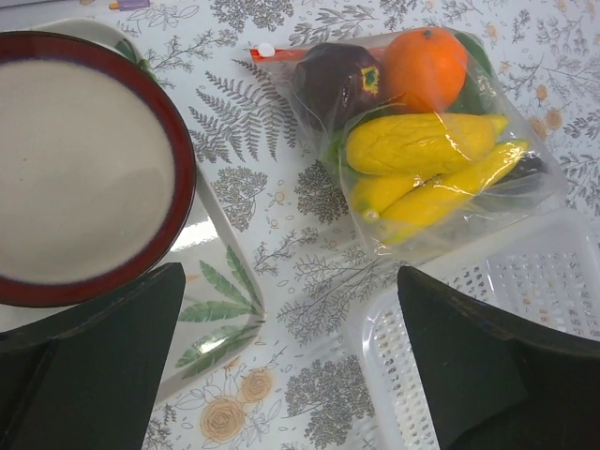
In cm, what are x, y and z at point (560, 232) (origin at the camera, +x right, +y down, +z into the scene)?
(25.0, 0.4, 33.9)

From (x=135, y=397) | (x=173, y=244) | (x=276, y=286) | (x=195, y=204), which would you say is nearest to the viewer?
(x=135, y=397)

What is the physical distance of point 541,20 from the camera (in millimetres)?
479

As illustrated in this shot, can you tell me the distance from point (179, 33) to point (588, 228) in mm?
427

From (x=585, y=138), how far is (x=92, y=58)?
0.600m

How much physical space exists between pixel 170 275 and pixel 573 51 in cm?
61.7

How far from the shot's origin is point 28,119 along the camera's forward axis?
0.276m

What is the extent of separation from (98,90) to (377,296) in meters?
0.313

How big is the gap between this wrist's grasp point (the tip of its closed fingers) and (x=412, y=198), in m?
0.185

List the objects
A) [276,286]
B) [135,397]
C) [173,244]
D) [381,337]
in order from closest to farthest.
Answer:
1. [135,397]
2. [173,244]
3. [276,286]
4. [381,337]

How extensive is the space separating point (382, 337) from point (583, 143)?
397mm

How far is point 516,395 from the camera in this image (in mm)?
72

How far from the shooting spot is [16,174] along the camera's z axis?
0.892ft

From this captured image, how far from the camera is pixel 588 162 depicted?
500 millimetres

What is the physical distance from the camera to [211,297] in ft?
1.072

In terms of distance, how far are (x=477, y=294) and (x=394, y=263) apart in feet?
0.389

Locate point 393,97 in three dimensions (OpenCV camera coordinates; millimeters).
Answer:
(84, -109, 306)

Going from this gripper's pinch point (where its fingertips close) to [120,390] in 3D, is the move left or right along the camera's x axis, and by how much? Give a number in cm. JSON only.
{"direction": "left", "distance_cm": 4.5}

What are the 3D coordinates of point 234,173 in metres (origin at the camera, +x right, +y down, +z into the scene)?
(-0.054, -0.051, 0.342)

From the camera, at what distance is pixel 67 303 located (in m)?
0.268

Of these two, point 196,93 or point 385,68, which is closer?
point 385,68

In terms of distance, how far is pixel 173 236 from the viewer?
295 mm

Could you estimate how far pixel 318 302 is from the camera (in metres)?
0.365

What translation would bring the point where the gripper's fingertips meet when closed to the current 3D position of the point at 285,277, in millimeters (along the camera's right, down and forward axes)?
(-6, 29, 205)

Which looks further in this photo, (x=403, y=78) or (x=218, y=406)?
(x=218, y=406)

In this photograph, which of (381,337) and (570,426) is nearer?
(570,426)

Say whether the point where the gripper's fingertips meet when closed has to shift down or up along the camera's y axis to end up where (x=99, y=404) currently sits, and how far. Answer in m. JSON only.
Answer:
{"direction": "down", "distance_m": 0.024}
